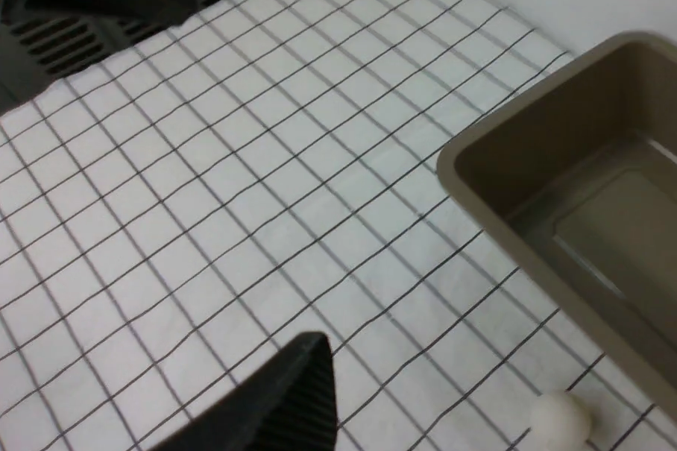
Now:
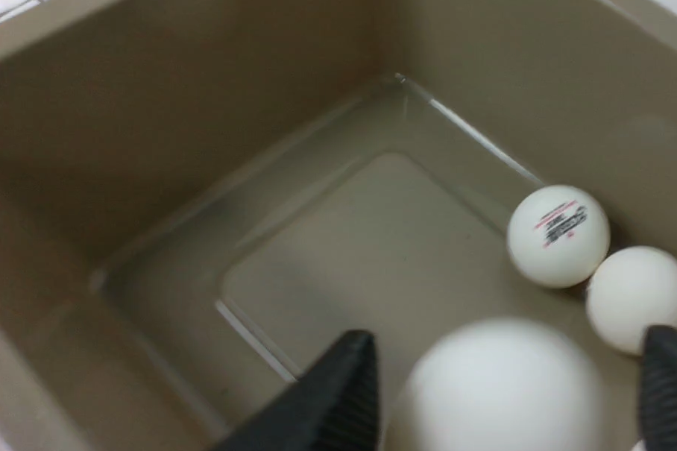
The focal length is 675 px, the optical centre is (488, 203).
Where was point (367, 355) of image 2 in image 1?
on the gripper
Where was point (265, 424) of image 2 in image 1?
on the gripper
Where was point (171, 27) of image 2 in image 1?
out of view
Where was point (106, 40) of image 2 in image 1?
out of view
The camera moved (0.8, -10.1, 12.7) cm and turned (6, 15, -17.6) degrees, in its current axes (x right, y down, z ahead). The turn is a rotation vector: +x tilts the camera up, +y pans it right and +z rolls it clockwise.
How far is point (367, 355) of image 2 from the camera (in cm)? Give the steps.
In image 1: it moves with the camera, so can't triangulate
Depth by eye ≈ 10.5 cm
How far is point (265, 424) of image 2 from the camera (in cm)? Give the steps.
In image 1: it moves with the camera, so can't triangulate
Depth by eye ≈ 8.4 cm
